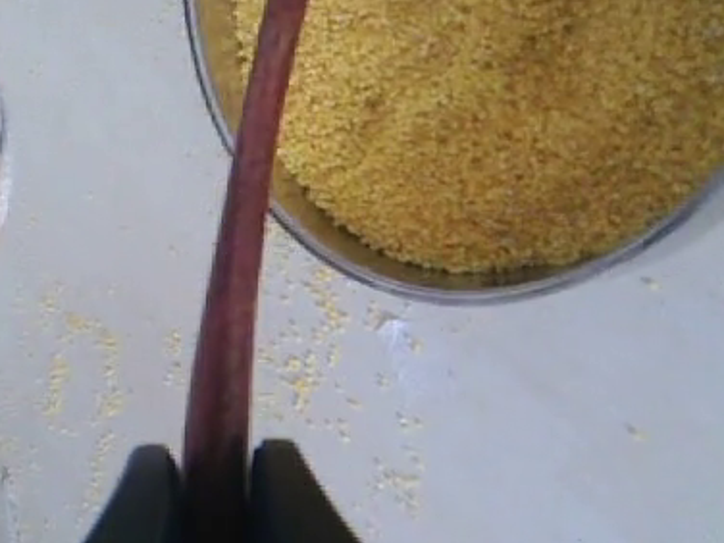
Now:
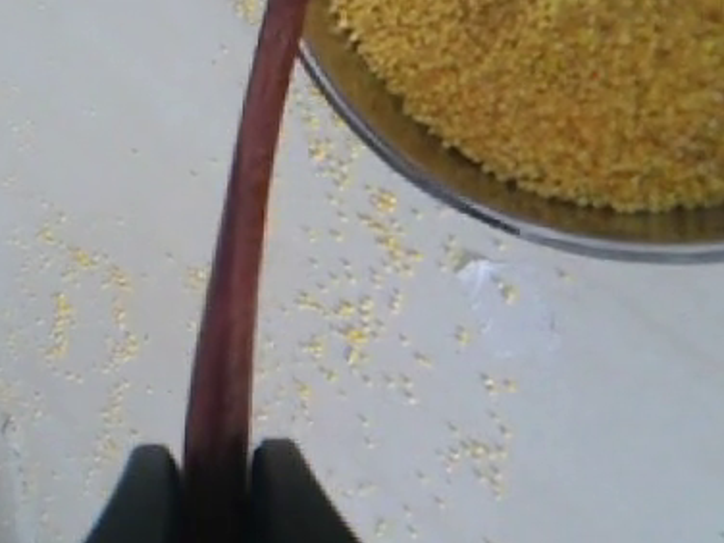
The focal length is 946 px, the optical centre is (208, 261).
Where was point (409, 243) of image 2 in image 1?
[340, 306]
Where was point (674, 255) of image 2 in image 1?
[471, 301]
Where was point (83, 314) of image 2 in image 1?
[76, 373]
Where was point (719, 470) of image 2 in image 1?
[571, 486]
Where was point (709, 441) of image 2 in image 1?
[563, 462]
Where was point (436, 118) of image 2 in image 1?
[330, 204]
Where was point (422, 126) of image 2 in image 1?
[321, 209]
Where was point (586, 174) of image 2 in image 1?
[428, 245]
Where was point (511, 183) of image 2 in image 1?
[380, 252]
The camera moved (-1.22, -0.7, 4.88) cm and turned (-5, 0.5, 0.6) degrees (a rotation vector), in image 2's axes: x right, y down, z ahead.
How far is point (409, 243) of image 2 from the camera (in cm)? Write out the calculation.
Match in image 1: (340, 306)
Lens distortion: small
Without the rotation = (340, 306) rotated by (5, -0.5, -0.6) degrees = (332, 222)
Parallax in x = 332 - 409 = -77 px
Pixels from centre = 332 - 208 = 124 px
Depth = (focal length × move right - pixels from centre × move ahead) / parallax = (946 × (-1.22) - 124 × 4.88) / (-77) = (-1154.12 - 605.12) / (-77) = -1759.24 / (-77) = 22.8 cm
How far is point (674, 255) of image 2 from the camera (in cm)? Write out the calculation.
Match in image 1: (471, 301)
Lens distortion: small
Without the rotation = (471, 301) rotated by (5, -0.5, -0.6) degrees = (462, 216)
Parallax in x = 462 - 674 = -212 px
Pixels from centre = 462 - 208 = 254 px
Depth = (focal length × move right - pixels from centre × move ahead) / parallax = (946 × (-1.22) - 254 × 4.88) / (-212) = (-1154.12 - 1239.52) / (-212) = -2393.64 / (-212) = 11.3 cm
